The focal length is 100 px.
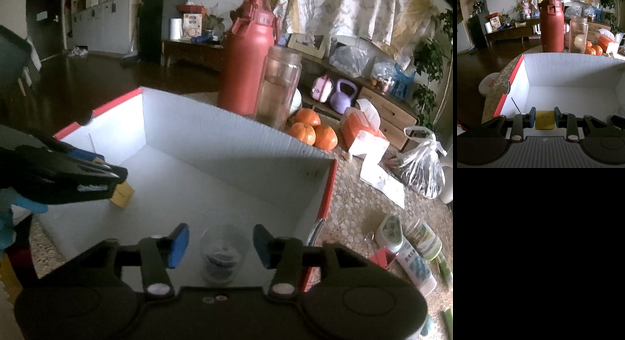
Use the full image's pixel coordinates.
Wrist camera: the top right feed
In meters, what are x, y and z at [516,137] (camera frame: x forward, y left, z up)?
(0.059, 0.018, -0.038)

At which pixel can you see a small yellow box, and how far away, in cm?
(545,119), 12.5 cm

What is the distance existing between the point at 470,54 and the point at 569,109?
2747 millimetres

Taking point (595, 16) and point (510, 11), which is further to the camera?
point (510, 11)

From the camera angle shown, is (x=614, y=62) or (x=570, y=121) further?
(x=614, y=62)

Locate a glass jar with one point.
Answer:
[579,35]

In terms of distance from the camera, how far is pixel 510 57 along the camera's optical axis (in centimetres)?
147.1

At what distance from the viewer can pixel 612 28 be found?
3.515 ft

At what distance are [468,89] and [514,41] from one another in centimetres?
132.7

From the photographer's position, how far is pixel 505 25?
1.68 m

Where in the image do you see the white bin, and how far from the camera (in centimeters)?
(571, 72), 23.3 centimeters

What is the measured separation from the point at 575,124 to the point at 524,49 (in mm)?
1669

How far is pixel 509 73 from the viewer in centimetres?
35.1

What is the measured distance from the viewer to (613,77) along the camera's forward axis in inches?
8.46

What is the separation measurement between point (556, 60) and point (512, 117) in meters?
0.15

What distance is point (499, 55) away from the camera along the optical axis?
5.178 ft

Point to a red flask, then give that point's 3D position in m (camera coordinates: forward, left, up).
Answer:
(552, 29), at (0.328, -0.042, 0.207)

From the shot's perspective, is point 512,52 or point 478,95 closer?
point 478,95

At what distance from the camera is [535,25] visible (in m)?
1.51

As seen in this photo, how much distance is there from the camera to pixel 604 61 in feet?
0.63

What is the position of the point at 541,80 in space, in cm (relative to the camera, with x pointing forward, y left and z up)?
(26.6, 0.0, 1.0)
